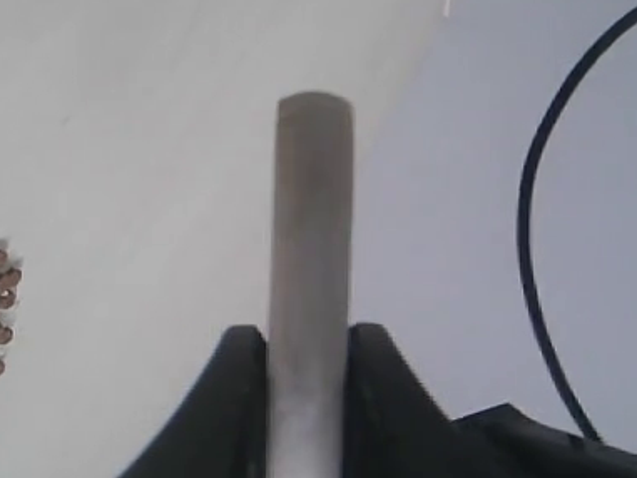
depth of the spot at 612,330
approx. 66.8 centimeters
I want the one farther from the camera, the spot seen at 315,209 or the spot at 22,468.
the spot at 22,468
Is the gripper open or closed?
The gripper looks closed around a long grey object.
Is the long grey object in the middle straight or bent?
It is straight.
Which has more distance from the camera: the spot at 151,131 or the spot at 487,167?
the spot at 487,167
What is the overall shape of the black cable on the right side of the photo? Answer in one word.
Curved
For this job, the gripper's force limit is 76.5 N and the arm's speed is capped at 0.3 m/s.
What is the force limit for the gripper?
76.5 N
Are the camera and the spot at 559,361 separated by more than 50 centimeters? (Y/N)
Y
